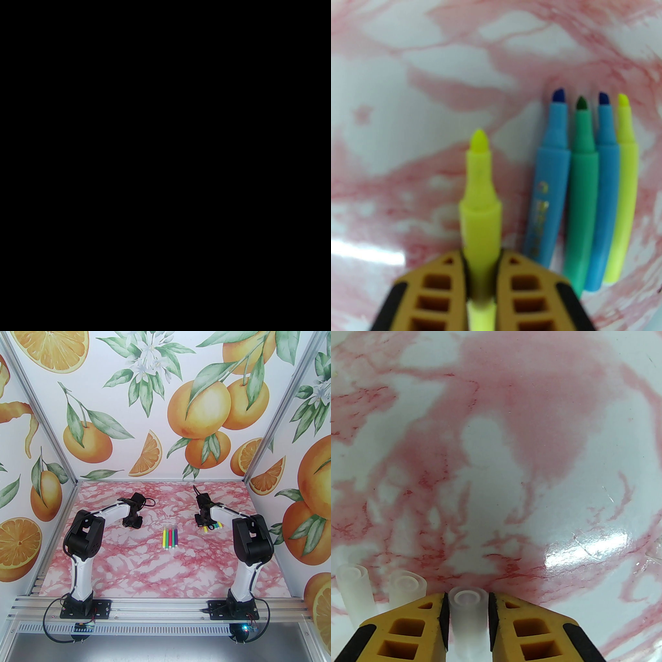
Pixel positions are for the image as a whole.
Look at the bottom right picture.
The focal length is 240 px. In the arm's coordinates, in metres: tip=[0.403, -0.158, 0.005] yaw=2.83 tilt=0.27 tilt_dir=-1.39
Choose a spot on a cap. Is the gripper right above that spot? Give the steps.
Cap: pixel (468, 612)
Spot straight below the gripper: (455, 594)
Gap right in the image ≈ 0.007 m
Gap up in the image ≈ -0.004 m
Image right, in the arm's axes = (cos(yaw), sin(yaw)) = (cos(2.83), sin(2.83)) = (-0.952, 0.307)
Image up, in the arm's axes = (-sin(yaw), cos(yaw)) = (-0.307, -0.952)
Move = gap right × image right + gap up × image up = 0.007 × (-0.952, 0.307) + (-0.004) × (-0.307, -0.952) = (-0.005, 0.006) m
Target = tip + move = (0.403, -0.158) + (-0.005, 0.006) = (0.398, -0.152) m
Length of the move = √((-0.005)² + 0.006²) = 0.008 m
Lined up (within 0.02 m)? 0.008 < 0.02, so yes
